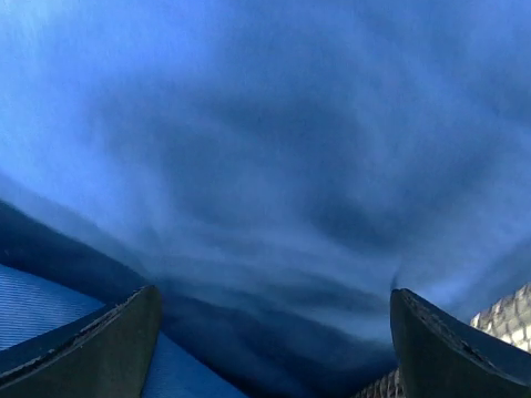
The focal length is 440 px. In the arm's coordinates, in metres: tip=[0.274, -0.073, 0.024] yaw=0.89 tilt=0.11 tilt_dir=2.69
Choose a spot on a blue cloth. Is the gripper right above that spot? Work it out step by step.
Blue cloth: pixel (276, 149)
Where the gripper would land: (278, 272)
Gap right in the image ≈ 0.000 m
Gap up in the image ≈ 0.050 m
Image right, in the arm's axes = (cos(yaw), sin(yaw)) = (cos(0.89), sin(0.89)) = (0.629, 0.777)
Image up, in the arm's axes = (-sin(yaw), cos(yaw)) = (-0.777, 0.629)
Move = gap right × image right + gap up × image up = 0.000 × (0.629, 0.777) + 0.050 × (-0.777, 0.629) = (-0.039, 0.031) m
Target = tip + move = (0.274, -0.073) + (-0.039, 0.031) = (0.235, -0.042) m
Distance to move = √((-0.039)² + 0.031²) = 0.050 m
Lined up (within 0.02 m)? 0.050 ≥ 0.02, so no
